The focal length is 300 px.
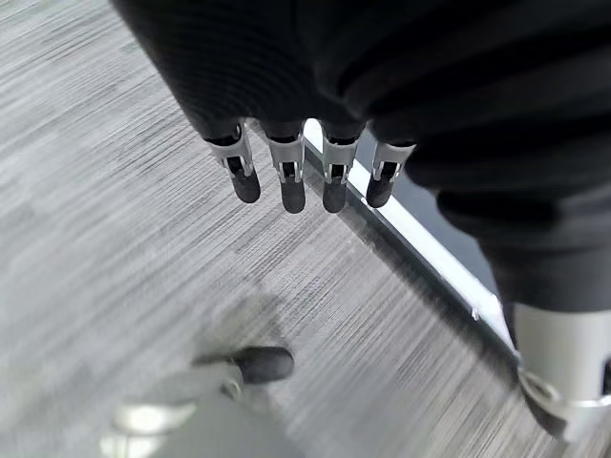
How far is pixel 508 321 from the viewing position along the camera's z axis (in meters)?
0.082

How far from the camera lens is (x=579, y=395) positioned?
0.244 feet

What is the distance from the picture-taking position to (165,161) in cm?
63.6

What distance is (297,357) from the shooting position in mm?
554

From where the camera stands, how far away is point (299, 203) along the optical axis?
7.53 inches

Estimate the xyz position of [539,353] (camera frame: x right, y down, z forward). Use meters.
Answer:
(0.058, 0.027, 0.076)

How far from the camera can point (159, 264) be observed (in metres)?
0.580

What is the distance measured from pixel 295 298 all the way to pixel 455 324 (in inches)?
12.53

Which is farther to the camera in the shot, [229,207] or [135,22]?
[229,207]

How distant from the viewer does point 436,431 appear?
1.775 ft

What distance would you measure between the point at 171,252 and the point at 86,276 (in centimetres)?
15.9

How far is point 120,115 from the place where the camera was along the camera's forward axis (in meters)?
0.662

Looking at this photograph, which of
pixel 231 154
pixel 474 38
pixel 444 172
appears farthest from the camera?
pixel 231 154

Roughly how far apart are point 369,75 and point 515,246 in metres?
0.047

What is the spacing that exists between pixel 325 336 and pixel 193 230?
0.334 metres

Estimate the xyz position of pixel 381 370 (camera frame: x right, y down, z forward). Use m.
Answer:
(0.129, 0.233, 0.559)

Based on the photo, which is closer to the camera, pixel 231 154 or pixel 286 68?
pixel 286 68
